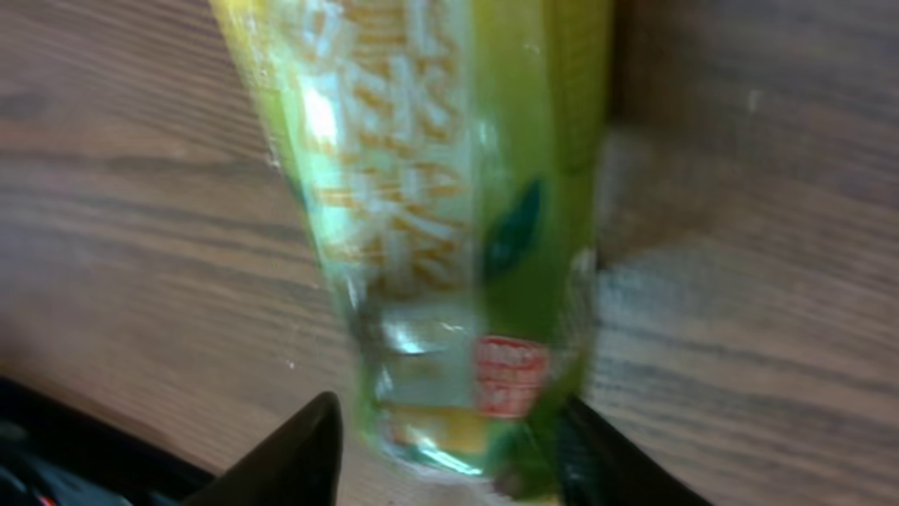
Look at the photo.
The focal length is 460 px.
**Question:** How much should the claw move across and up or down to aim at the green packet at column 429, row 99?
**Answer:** Along its own axes, the gripper should go toward the green packet at column 429, row 99 by 0.2 centimeters to the left and 6.4 centimeters up.

